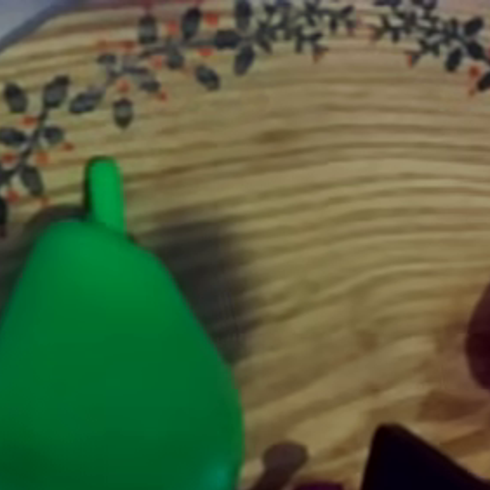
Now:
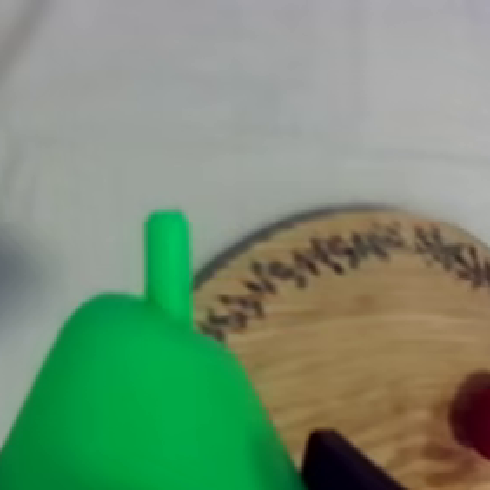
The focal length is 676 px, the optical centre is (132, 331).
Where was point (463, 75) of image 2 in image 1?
out of view
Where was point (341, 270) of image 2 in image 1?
[214, 78]
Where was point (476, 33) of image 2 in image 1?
out of view
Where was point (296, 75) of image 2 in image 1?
out of view
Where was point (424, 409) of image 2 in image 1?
[419, 336]
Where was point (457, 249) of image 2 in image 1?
[470, 29]
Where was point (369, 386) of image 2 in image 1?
[305, 304]
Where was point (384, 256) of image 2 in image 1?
[312, 45]
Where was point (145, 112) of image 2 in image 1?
out of view
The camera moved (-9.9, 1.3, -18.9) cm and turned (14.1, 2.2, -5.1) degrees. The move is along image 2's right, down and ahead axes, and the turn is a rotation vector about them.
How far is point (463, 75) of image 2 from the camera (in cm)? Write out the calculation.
Match in image 1: out of view, so can't triangulate
Depth ≈ 38.5 cm
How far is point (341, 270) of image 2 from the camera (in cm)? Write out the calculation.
Match in image 1: (214, 78)
Lens distortion: too large to triangulate
Depth ≈ 37.0 cm
